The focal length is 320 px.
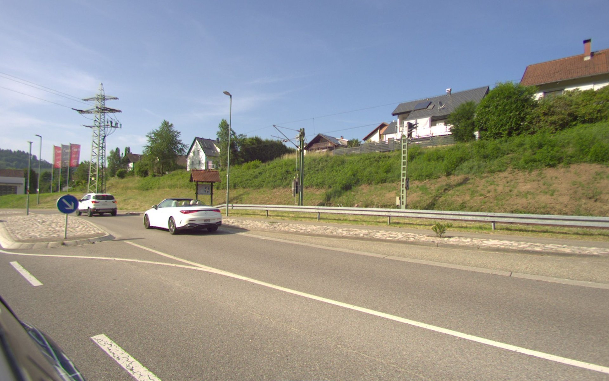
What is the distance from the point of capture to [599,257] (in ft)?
23.9

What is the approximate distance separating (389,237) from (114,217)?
60.3 ft

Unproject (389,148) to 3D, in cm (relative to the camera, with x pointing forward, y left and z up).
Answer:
(3628, -1026, 456)

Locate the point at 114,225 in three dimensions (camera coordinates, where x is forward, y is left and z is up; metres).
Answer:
(15.56, 9.11, -1.71)

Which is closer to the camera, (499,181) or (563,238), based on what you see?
(563,238)

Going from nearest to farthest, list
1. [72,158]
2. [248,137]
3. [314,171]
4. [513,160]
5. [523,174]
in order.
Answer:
[523,174] < [513,160] < [314,171] < [72,158] < [248,137]

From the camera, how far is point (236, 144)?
2495 inches

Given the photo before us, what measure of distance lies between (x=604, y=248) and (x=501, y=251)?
2.34 m

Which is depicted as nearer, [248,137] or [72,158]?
[72,158]

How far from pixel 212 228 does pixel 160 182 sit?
65088 mm

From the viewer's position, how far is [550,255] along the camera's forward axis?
7.36 m

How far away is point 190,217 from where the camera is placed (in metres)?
11.0

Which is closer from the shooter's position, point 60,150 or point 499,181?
point 499,181

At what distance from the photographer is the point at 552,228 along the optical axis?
11.5 m

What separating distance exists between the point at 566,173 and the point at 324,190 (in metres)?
20.4

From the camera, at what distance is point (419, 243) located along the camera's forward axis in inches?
365

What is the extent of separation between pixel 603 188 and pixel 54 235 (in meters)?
26.4

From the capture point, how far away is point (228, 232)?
1258 cm

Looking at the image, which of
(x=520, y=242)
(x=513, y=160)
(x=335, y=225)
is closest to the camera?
(x=520, y=242)

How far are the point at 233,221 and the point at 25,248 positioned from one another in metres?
6.04

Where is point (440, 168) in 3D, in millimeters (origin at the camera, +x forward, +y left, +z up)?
(27624, -12259, 1808)

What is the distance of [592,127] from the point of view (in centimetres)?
2309

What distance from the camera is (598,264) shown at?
6.63 m
